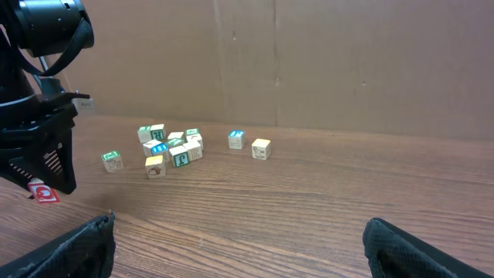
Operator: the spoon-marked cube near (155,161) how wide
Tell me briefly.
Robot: Just about 3.4 cm.
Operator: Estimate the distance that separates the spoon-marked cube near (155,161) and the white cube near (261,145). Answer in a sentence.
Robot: I'd say 20.2 cm.
